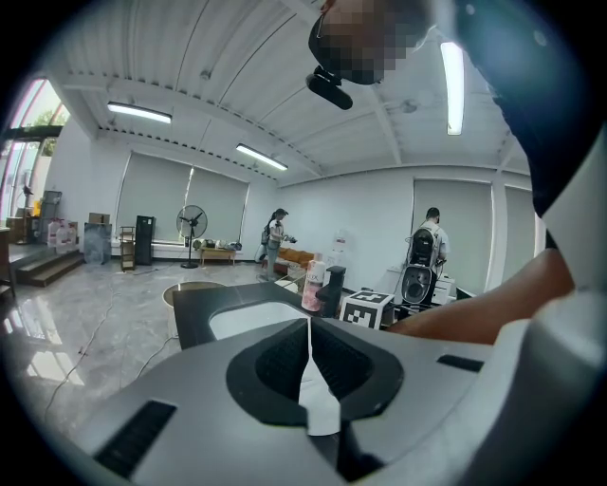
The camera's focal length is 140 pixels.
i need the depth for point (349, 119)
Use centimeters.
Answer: 169.0cm.
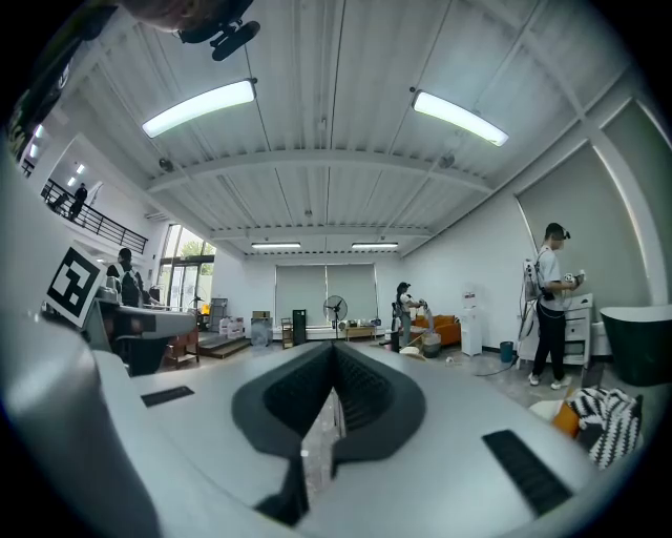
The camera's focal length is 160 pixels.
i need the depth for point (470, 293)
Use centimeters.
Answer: 238.6cm.
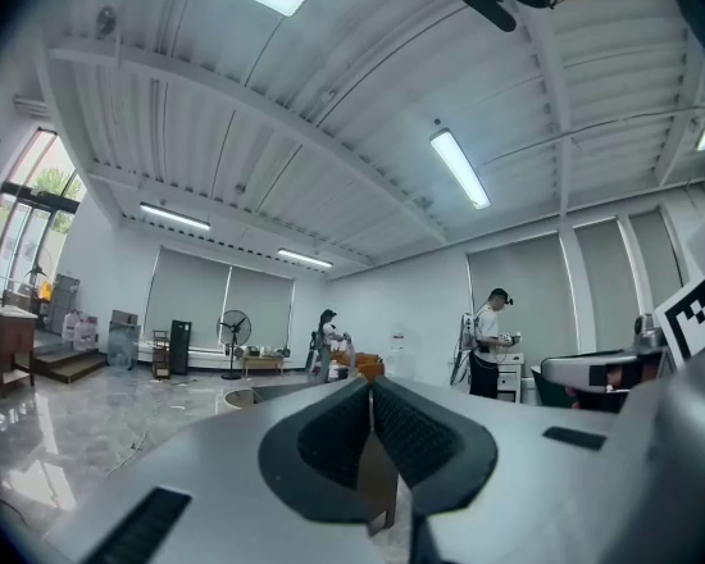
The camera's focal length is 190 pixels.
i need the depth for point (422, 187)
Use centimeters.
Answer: 210.0cm.
